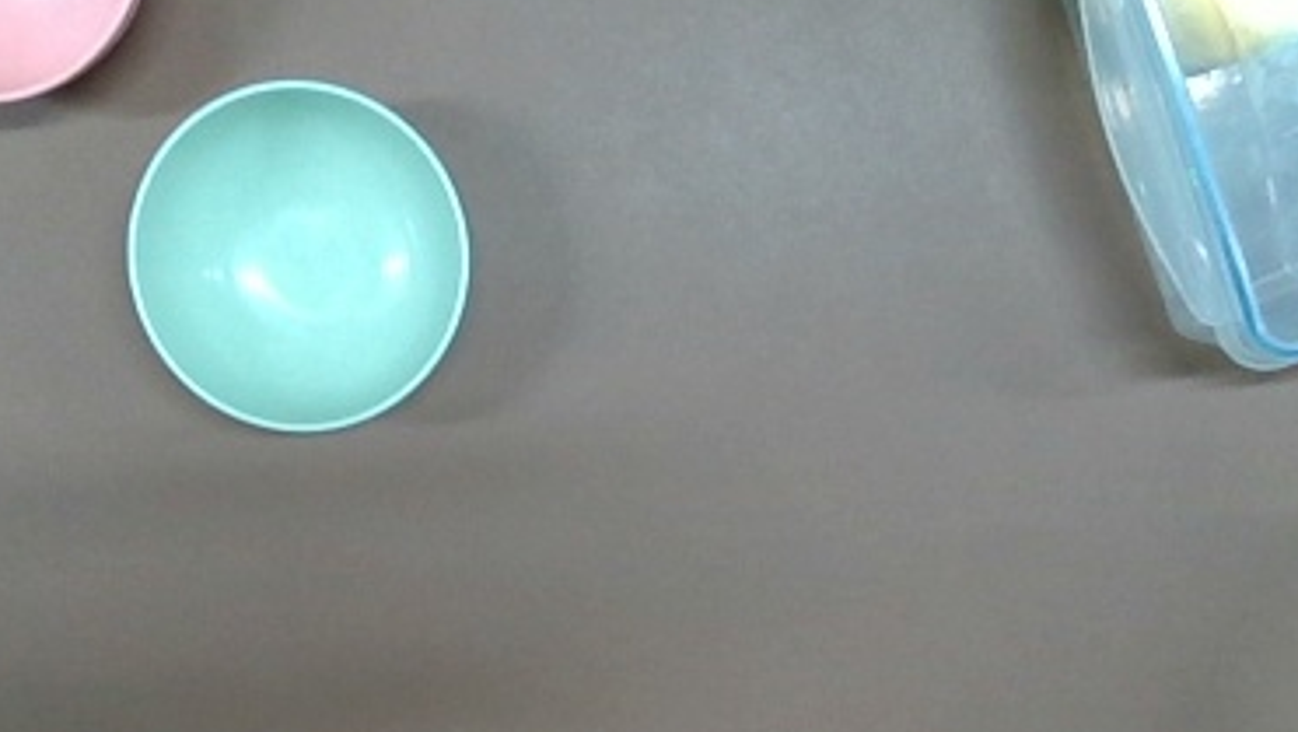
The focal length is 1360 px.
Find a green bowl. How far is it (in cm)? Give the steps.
Pixel: (299, 229)
Edges: (299, 82), (299, 429)
Span in pixels = 429 - 82 = 347 px
Real span ~ 13.6 cm
Depth = focal length * real span / span in pixels = 1360 * 13.6 / 347 = 53.3 cm
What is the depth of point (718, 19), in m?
0.550
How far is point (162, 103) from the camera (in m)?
0.571
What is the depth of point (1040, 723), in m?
0.611
